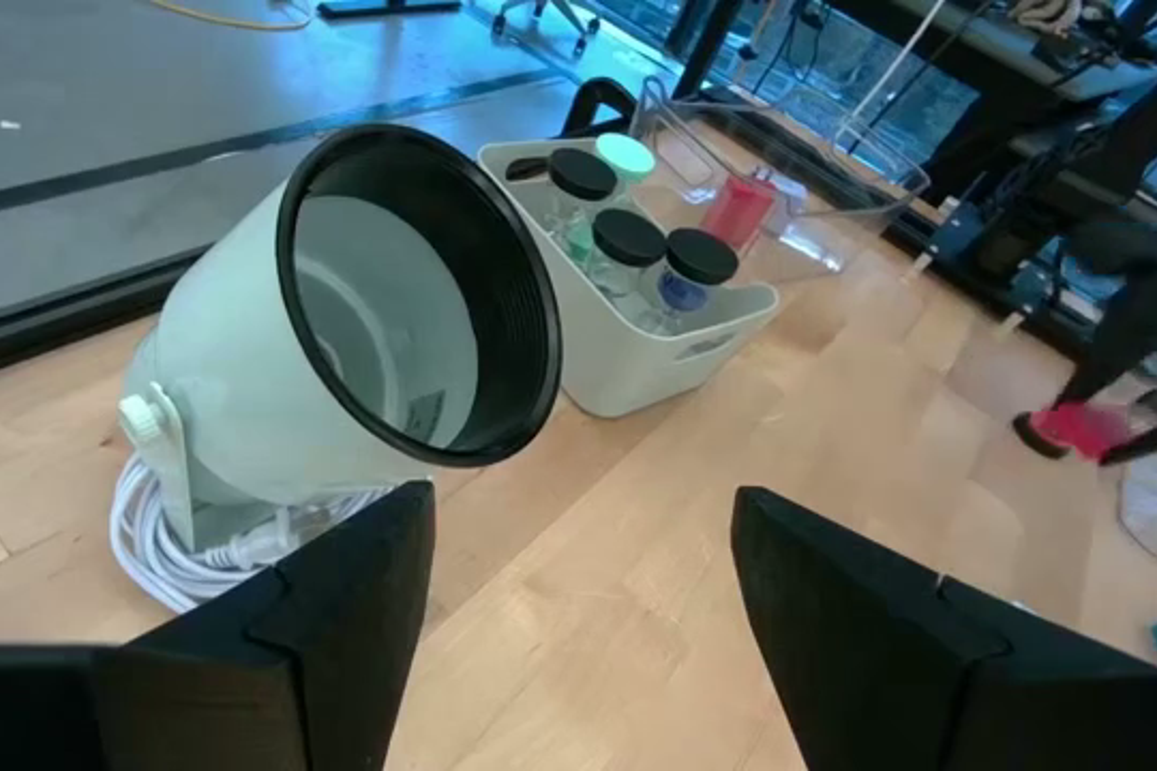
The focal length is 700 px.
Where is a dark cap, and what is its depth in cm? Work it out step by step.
Pixel: (579, 172)
Endpoints: (548, 158), (612, 190)
Apparent size = sqrt((612 - 548)^2 + (190 - 158)^2) = 72 px
Actual size: about 4.4 cm
Distance = focal length * actual size / apparent size = 700 * 4.4 / 72 = 42.8 cm
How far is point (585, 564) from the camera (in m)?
0.367
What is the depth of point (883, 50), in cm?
108.1
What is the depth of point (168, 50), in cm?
213.7
